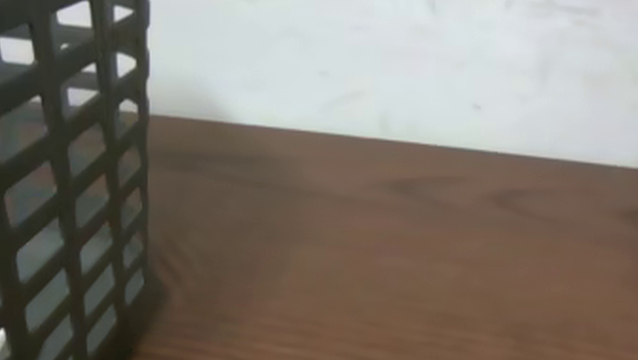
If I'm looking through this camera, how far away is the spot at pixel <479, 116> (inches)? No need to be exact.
24 in.

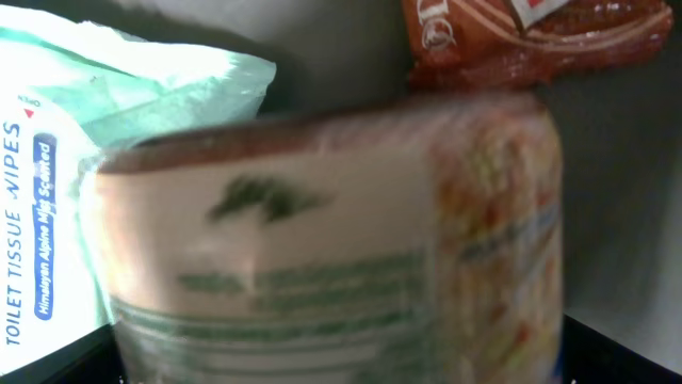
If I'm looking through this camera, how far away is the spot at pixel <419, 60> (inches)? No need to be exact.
3 in.

